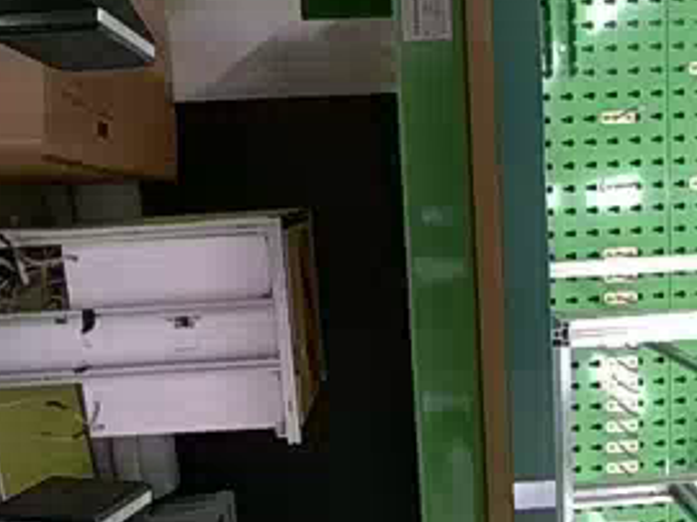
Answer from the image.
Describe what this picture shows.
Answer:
A sideways view of a workspace with a green-edged workbench, a green perforated panel with metal framing, a white compartmented piece of furniture or frame, and a brown box.
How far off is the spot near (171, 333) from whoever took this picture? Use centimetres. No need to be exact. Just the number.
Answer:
91
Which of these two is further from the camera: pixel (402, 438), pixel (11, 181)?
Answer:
pixel (402, 438)
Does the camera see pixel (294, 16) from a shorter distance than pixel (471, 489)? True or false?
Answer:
False
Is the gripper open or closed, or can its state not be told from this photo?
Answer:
It can't be told, because no gripper fingers can be clearly made out in the view.
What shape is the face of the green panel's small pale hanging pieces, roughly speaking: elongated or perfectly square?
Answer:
Elongated
